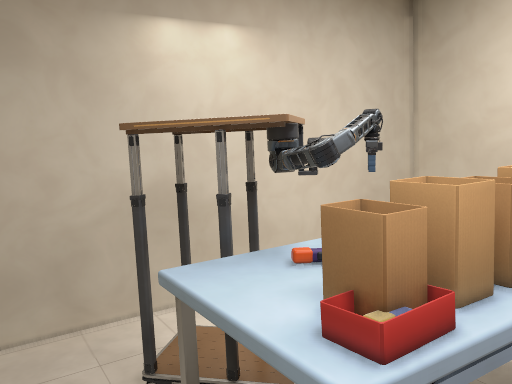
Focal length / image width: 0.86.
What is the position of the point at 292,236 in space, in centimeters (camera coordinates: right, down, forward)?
(31.7, 38.7, 386.9)

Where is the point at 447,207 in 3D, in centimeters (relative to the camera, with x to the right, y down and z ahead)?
(48.5, 3.9, 112.7)

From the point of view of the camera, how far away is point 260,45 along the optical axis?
3.56 metres

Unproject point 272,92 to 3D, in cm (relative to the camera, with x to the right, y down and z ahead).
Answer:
(13.5, -81.6, 364.9)

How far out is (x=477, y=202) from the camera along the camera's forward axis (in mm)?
1145

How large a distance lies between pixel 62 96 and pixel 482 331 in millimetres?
2673

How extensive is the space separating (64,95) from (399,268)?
8.231ft

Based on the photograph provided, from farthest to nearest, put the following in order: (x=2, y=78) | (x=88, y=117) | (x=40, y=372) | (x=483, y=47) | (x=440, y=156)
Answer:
(x=440, y=156)
(x=483, y=47)
(x=88, y=117)
(x=2, y=78)
(x=40, y=372)

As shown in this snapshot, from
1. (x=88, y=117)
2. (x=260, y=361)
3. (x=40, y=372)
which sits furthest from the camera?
(x=88, y=117)

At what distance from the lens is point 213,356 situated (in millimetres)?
2243

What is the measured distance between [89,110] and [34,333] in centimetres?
147.2

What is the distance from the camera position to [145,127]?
76.30 inches

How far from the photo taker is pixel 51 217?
2836mm

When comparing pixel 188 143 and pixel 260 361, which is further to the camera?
pixel 188 143

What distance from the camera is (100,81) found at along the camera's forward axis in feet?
9.62

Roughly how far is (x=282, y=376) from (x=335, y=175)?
7.742ft

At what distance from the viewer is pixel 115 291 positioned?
10.130ft

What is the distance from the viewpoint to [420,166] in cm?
457.0

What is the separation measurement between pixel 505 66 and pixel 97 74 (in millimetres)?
3262

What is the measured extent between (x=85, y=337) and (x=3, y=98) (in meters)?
1.56

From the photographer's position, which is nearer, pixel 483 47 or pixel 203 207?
pixel 203 207

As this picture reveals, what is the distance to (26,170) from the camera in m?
2.74

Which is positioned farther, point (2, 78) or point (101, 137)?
point (101, 137)
